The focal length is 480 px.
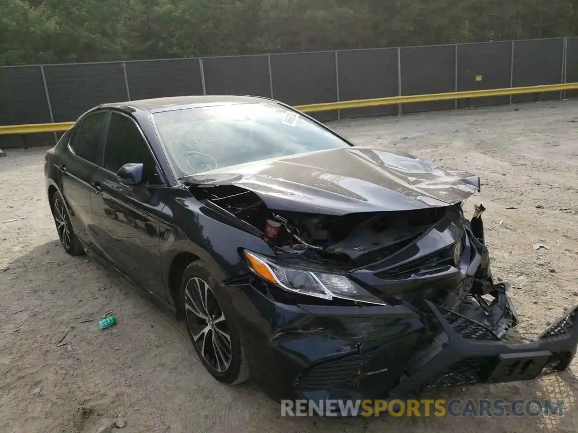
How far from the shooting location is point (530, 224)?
5223 millimetres

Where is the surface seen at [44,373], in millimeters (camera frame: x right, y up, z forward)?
(-1635, -1052, 3195)

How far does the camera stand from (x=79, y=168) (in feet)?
14.2

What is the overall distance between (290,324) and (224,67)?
49.6 feet

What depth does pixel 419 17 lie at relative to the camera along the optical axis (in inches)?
993

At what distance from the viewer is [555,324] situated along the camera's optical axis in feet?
8.07

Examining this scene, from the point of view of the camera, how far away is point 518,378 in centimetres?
236

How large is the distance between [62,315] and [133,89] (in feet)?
41.7

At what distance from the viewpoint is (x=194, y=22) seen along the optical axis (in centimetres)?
2355

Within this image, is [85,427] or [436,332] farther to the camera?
[85,427]

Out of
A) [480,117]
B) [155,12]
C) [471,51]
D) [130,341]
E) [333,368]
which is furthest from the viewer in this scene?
[155,12]

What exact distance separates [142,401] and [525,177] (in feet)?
21.3

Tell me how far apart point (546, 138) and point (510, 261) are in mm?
7510

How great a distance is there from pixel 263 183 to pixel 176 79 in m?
14.0

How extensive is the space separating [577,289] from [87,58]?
2420cm

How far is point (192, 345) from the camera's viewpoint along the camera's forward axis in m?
3.28

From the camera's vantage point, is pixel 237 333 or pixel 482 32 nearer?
pixel 237 333

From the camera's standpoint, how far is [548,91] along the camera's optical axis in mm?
18391

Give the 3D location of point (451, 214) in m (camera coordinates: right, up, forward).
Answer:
(0.97, 0.01, 2.84)

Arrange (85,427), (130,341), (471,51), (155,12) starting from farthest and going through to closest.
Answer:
(155,12)
(471,51)
(130,341)
(85,427)

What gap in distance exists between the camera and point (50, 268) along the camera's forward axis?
192 inches

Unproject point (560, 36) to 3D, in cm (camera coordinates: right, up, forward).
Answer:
(1508, 1003, 2658)

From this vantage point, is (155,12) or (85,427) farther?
(155,12)
